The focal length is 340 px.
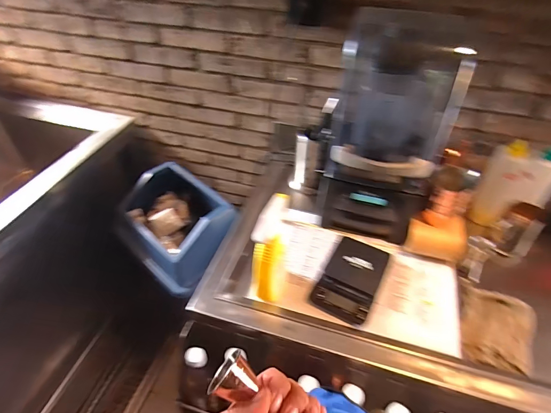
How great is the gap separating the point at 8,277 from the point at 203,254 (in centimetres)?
50.6

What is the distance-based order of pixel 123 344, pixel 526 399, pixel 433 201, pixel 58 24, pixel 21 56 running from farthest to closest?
pixel 123 344
pixel 21 56
pixel 58 24
pixel 433 201
pixel 526 399

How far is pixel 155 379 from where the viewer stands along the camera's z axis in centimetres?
135.7

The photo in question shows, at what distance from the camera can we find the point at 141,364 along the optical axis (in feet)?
4.598

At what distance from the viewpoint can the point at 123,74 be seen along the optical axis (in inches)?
44.08

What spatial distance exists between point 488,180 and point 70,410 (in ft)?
5.018

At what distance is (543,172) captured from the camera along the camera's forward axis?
0.776 meters

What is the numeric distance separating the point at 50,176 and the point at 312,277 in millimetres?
776

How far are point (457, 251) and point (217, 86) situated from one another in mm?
805

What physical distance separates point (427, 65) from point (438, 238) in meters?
0.354

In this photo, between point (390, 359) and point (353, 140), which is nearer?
point (390, 359)

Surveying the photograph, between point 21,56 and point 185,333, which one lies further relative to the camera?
point 21,56

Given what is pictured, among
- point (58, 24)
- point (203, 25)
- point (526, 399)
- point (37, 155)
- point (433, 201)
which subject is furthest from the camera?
point (37, 155)

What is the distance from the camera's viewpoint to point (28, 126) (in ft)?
4.751

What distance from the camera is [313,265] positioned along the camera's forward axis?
77.0 centimetres

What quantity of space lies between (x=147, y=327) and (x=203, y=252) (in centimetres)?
65.1

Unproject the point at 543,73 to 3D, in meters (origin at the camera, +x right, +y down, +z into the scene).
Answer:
(0.602, -0.299, 0.773)

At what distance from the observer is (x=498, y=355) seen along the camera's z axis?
645mm

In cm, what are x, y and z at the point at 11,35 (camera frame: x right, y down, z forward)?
(-87.8, -56.9, 114.5)

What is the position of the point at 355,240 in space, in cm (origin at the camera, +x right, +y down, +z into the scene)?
(18.5, 8.0, 79.6)

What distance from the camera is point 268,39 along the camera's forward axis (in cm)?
92.3

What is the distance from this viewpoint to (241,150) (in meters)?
1.210

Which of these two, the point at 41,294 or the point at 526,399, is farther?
the point at 41,294
